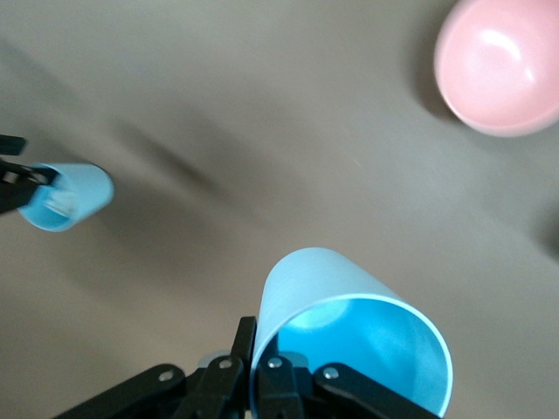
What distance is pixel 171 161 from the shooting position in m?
0.43

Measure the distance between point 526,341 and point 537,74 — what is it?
0.33m

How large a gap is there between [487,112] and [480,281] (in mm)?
209

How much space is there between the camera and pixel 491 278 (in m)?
0.42

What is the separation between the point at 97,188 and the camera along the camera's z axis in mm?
415

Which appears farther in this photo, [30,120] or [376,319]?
[30,120]

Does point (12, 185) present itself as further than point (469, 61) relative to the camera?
No

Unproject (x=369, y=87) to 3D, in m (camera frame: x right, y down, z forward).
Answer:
(0.100, -0.139, 0.381)

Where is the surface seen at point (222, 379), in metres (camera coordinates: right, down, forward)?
(-0.019, 0.054, 0.107)

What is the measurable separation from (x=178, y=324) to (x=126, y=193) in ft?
0.67

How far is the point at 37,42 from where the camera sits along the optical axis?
0.41m

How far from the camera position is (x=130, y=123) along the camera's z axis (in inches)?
16.62

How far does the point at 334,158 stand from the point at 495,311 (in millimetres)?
288

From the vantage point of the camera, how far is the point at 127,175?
0.44 metres

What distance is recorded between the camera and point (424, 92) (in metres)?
0.38

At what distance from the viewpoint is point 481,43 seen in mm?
353

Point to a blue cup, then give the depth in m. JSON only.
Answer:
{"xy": [349, 340], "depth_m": 0.188}

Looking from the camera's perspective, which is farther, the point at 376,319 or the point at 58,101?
the point at 58,101
